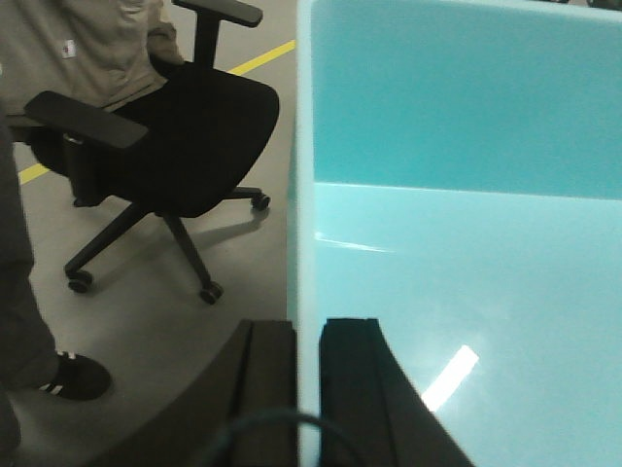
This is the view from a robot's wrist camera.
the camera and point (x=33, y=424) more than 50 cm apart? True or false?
true

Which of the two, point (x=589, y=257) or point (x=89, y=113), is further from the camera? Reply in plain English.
Point (x=89, y=113) sits farther back.

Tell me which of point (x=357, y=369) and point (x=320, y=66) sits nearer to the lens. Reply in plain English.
Point (x=357, y=369) is closer.

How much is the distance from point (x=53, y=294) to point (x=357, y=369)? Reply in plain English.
Roughly 142.1 cm in a straight line.

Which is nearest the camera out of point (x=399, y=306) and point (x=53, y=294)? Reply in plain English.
Point (x=399, y=306) is closer to the camera.

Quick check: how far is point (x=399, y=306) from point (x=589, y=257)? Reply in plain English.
I get 9.7 cm.

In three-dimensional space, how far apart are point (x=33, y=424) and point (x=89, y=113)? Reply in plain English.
Estimated: 75.7 cm.

